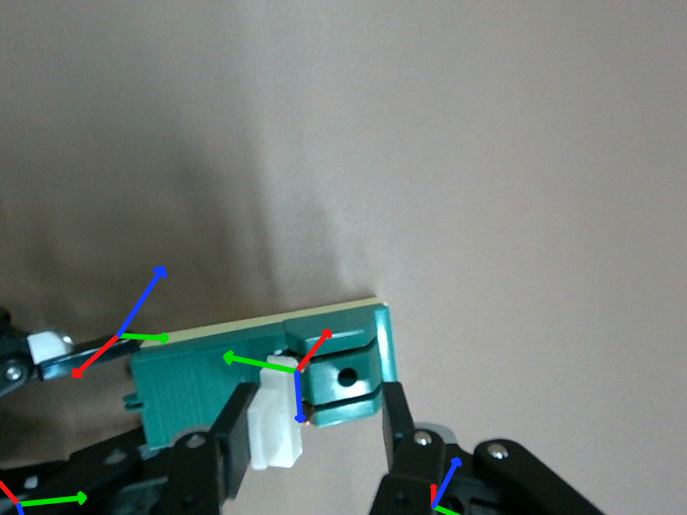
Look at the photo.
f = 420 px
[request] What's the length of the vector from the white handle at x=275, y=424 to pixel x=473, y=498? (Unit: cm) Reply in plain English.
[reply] Roughly 8 centimetres.
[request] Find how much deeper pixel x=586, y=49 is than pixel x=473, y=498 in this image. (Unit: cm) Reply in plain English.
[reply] Close to 14 centimetres.
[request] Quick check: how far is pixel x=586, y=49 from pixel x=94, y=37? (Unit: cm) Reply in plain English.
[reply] The distance is about 26 centimetres.
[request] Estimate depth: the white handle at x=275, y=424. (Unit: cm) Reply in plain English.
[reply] Roughly 15 centimetres from the viewpoint.
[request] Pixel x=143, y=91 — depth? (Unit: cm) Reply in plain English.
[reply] About 20 centimetres.
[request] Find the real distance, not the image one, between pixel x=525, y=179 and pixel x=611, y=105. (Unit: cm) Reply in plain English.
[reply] Looks like 7 centimetres.
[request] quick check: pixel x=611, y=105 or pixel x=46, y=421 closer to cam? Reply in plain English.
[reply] The closer one is pixel x=46, y=421.
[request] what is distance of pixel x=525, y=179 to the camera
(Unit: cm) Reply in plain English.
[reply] Depth: 24 centimetres.
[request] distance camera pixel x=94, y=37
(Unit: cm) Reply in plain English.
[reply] Roughly 19 centimetres.
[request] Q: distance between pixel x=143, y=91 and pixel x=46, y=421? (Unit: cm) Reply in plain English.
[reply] I get 17 centimetres.
